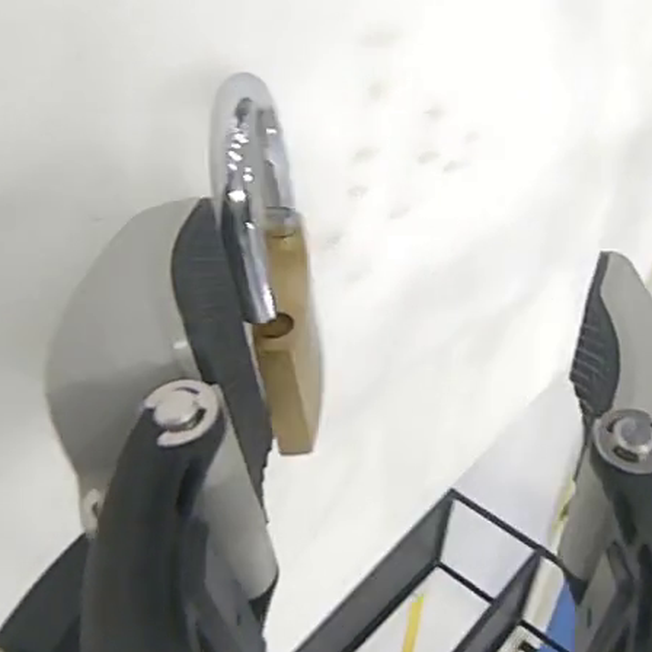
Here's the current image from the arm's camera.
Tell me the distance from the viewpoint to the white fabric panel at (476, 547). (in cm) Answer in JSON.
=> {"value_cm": 303.2}
